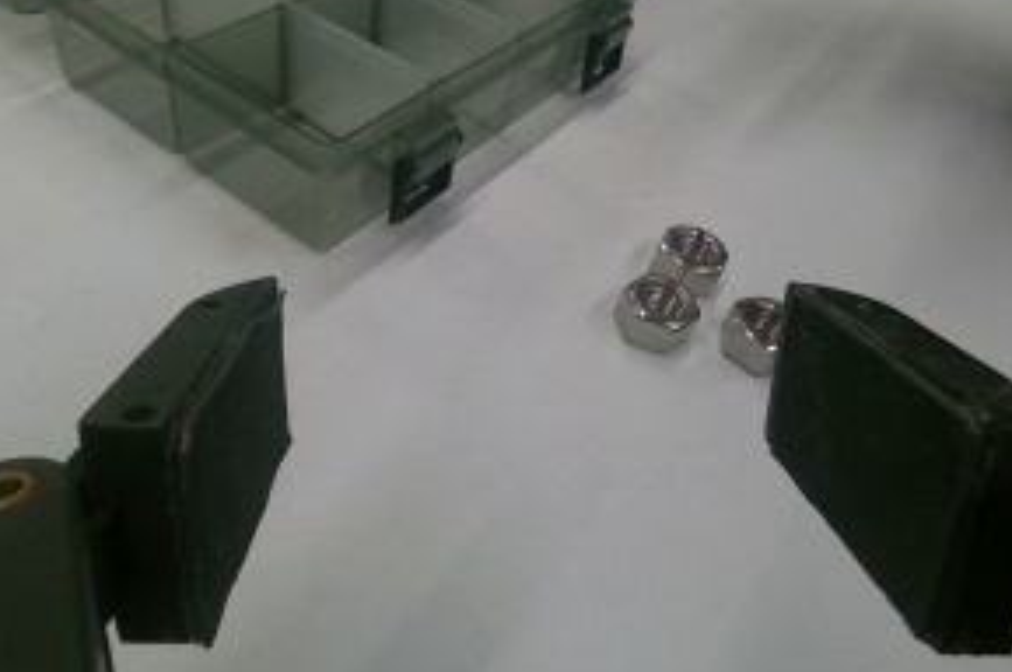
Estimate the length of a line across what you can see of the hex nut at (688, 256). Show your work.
Actual size ≈ 2.0 cm
Endpoints: (660, 242), (719, 272)
Size in pixels = sqrt((719 - 660)^2 + (272 - 242)^2) = 66 px
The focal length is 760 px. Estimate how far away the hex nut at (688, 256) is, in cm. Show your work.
Depth = focal length * actual size / size in pixels = 760 * 2.0 / 66 = 23.0 cm
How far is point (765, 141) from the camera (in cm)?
30.8
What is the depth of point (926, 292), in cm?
26.0
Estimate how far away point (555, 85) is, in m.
0.297
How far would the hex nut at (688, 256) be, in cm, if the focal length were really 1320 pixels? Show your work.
Depth = focal length * actual size / size in pixels = 1320 * 2.0 / 66 = 40.0 cm
